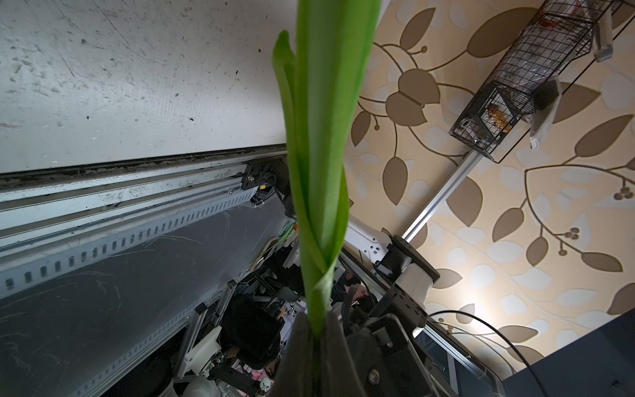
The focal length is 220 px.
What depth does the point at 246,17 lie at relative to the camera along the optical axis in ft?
0.899

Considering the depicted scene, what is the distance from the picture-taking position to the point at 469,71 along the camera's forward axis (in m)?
0.605

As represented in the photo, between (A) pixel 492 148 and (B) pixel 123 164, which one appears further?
(A) pixel 492 148

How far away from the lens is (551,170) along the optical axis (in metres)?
0.574

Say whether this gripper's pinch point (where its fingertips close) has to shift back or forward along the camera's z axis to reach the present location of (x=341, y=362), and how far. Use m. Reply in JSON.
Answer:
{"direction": "back", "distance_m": 0.030}

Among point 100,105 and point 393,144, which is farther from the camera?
point 393,144

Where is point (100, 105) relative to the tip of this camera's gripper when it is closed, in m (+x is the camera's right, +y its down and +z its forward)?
(-0.203, -0.132, 0.112)

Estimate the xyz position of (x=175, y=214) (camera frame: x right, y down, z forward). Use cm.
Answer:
(-23.4, 2.5, 36.6)

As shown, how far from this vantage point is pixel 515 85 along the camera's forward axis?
45.1cm

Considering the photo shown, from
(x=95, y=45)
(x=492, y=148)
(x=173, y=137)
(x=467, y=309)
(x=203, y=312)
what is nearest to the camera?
(x=95, y=45)

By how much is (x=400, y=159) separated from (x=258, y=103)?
20.22 inches

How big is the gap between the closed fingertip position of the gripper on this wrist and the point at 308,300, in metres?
0.023

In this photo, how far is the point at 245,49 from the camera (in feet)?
0.985

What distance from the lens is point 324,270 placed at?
0.075m

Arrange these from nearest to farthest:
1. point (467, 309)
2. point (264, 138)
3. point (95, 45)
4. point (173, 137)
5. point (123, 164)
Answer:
point (95, 45)
point (123, 164)
point (173, 137)
point (264, 138)
point (467, 309)

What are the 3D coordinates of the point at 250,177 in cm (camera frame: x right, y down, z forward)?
(-14.4, -4.0, 47.7)

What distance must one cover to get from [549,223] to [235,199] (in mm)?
823

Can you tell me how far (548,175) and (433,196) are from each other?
27.2 cm

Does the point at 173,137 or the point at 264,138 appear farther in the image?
the point at 264,138

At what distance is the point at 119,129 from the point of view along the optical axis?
0.232m

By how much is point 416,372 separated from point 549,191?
72.4 cm

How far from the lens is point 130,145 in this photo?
250 mm

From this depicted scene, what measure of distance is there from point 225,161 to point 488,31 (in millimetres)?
719

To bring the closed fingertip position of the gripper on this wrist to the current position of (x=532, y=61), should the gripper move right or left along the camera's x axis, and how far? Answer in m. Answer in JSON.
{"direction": "right", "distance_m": 0.420}

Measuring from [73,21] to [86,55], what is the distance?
2.2 cm

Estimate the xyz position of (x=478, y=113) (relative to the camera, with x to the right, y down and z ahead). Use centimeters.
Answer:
(36.3, -17.7, 49.6)

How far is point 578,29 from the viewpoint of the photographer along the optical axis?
15.87 inches
